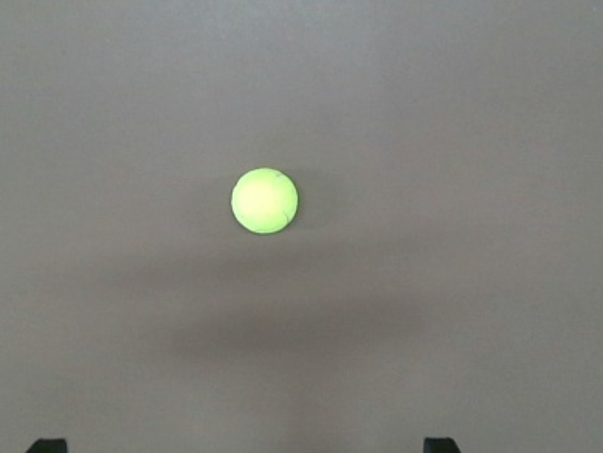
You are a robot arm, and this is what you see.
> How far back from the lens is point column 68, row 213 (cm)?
The camera is separated from point column 68, row 213 by 62.4 centimetres.
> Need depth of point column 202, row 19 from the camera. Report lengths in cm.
Point column 202, row 19 has a depth from the camera of 58.6 centimetres.
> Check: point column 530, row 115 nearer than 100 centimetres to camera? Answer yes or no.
Yes.
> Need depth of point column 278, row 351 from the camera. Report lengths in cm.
In this image, the depth of point column 278, row 351 is roughly 66.6 centimetres.
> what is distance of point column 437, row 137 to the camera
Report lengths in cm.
In this image, the depth of point column 437, row 137 is roughly 62.1 centimetres.
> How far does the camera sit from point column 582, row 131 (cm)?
From the lens, point column 582, row 131 is about 62.3 centimetres away.
